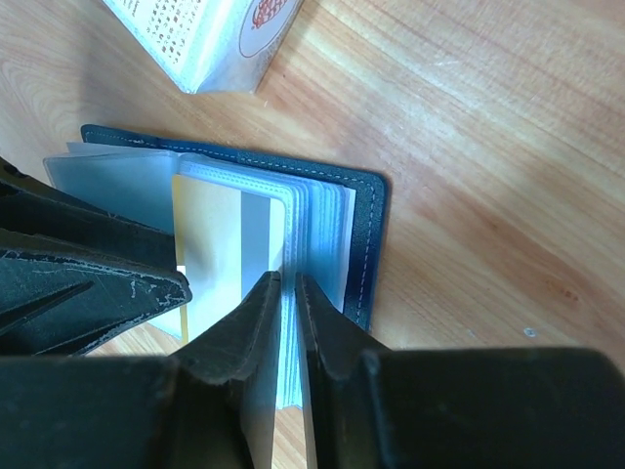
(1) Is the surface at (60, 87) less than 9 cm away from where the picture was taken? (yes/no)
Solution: no
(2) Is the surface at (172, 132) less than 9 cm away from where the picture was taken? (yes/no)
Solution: no
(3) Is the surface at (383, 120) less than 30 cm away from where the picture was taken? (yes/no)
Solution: yes
